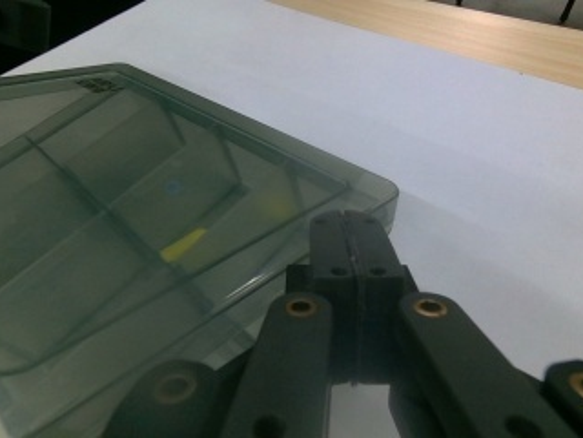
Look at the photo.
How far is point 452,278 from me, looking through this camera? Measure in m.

about 0.161 m

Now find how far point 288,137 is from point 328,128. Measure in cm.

about 2.5 cm

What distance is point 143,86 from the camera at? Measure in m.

about 0.316 m

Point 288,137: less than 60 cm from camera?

yes

